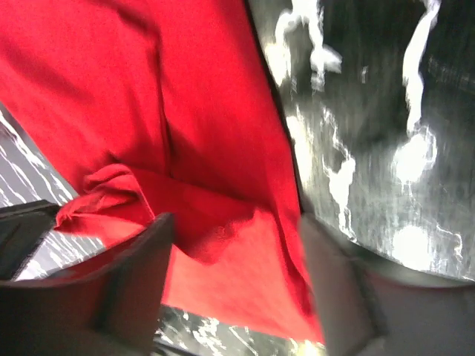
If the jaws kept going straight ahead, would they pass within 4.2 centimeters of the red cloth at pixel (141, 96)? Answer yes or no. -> no
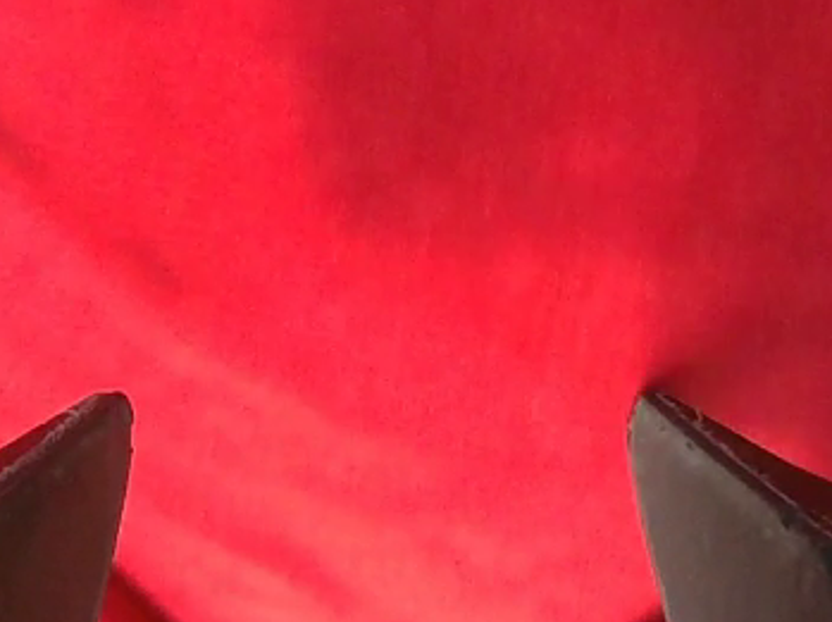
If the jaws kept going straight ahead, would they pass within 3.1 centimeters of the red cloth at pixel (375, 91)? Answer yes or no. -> no
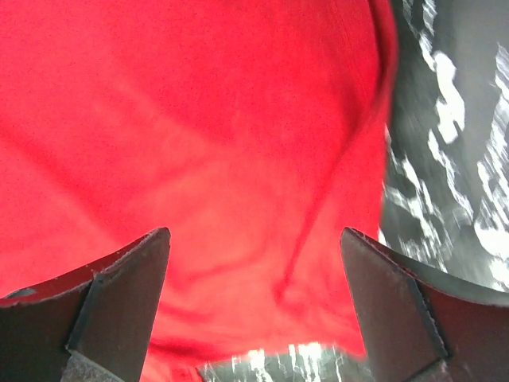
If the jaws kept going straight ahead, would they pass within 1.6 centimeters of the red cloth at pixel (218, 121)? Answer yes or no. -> no
